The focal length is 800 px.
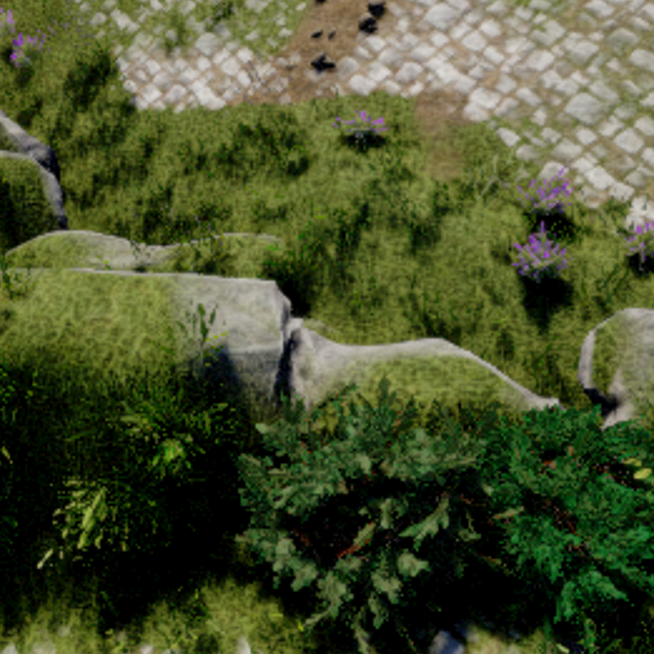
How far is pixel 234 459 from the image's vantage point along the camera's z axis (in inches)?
319

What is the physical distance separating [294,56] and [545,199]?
16.4ft

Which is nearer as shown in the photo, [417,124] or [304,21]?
[417,124]

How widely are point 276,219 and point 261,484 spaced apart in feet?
16.0

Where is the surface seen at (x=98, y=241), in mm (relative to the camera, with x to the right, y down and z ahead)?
(-3406, -1273, 11477)

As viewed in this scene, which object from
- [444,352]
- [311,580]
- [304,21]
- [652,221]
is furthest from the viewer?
[304,21]

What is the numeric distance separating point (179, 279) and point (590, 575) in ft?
15.5

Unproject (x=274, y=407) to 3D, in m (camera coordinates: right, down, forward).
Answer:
(-0.58, 0.80, 8.25)

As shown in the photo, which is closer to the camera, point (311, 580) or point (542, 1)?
point (311, 580)

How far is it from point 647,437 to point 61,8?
504 inches

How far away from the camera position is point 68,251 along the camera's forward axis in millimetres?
11157

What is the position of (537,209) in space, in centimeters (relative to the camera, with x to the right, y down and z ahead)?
(266, -160, 1131)

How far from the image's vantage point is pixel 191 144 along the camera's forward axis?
13085 millimetres

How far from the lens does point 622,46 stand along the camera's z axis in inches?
486

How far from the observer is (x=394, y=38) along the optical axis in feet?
43.0

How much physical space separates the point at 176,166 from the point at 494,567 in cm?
817

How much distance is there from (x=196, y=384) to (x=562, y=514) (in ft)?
11.5

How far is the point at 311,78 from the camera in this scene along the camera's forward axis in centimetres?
1310

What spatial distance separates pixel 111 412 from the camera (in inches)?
316

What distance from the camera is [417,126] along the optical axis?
12.4 metres

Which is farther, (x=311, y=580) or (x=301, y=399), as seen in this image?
(x=301, y=399)

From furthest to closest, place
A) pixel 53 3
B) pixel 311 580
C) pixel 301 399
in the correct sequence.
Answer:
pixel 53 3, pixel 301 399, pixel 311 580

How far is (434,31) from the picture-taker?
513 inches
